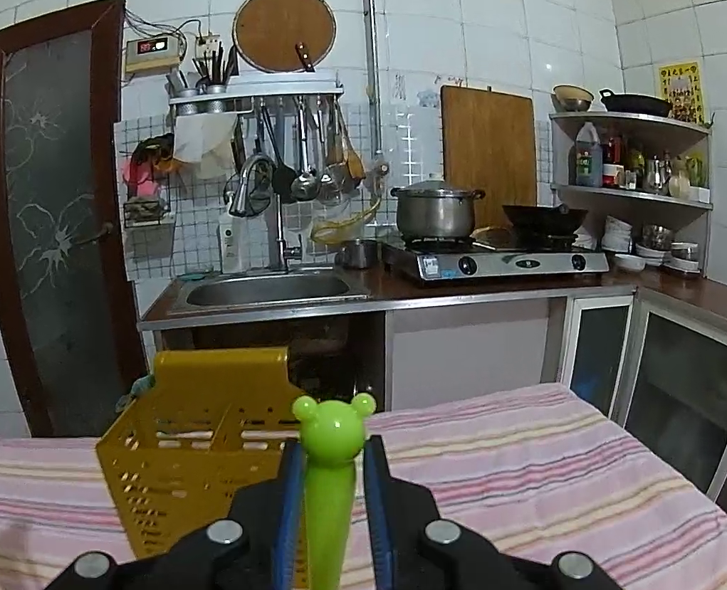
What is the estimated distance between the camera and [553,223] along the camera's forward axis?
1.356 meters

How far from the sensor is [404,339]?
1149 millimetres

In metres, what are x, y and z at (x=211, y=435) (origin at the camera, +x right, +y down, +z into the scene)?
(-0.119, 0.109, 0.318)

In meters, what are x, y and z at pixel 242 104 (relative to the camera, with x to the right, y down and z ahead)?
(-0.398, -0.655, 1.358)

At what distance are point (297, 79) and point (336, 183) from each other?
0.406 metres

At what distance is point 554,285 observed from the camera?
1234 millimetres

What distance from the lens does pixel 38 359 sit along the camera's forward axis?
1.432 meters

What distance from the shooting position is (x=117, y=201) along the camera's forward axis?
54.48 inches

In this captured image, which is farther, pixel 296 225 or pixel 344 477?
pixel 296 225

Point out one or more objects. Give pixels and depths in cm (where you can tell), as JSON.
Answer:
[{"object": "pot", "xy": [436, 209], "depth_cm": 125.2}, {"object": "basket", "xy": [187, 465], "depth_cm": 24.2}, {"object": "green bear-headed utensil", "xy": [330, 508], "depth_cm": 10.5}, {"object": "sink", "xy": [269, 291]}]

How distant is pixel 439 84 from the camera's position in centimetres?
157.0

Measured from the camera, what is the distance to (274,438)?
322 mm

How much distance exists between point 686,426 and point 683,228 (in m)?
0.914

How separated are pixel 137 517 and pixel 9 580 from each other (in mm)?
160

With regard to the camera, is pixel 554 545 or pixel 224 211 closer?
pixel 554 545

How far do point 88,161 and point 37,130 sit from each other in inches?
11.15

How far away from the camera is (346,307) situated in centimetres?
106.1

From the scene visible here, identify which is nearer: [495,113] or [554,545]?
[554,545]
